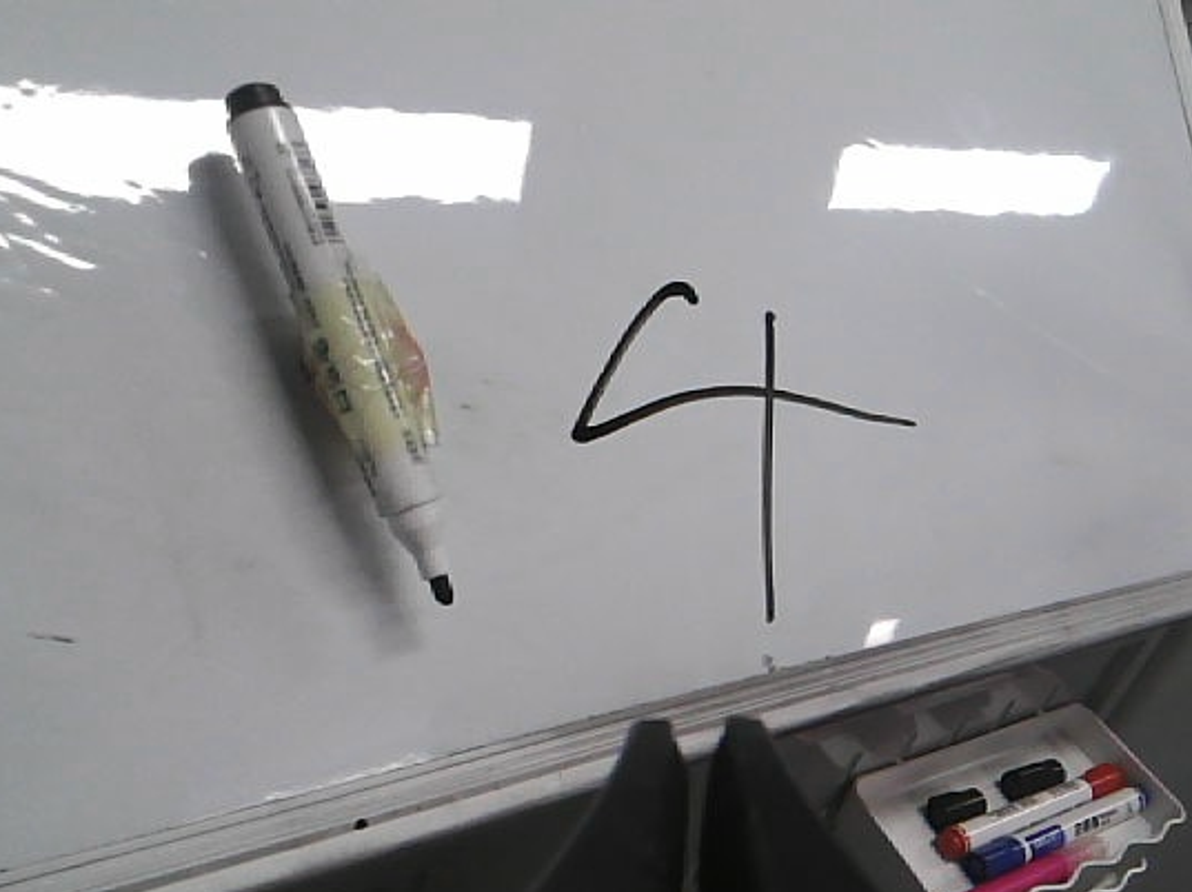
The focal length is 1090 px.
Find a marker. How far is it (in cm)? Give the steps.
Pixel: (362, 360)
Endpoints: (227, 98), (438, 506)
Apparent size = sqrt((438 - 227)^2 + (506 - 98)^2) = 459 px
Actual size ≈ 10.6 cm
Distance from the camera = focal length * actual size / apparent size = 1090 * 10.6 / 459 = 25.2 cm
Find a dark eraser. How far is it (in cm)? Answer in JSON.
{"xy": [1044, 775], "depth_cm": 61.7}
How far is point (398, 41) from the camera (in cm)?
30.8
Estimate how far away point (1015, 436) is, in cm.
44.9
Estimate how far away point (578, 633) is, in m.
0.312
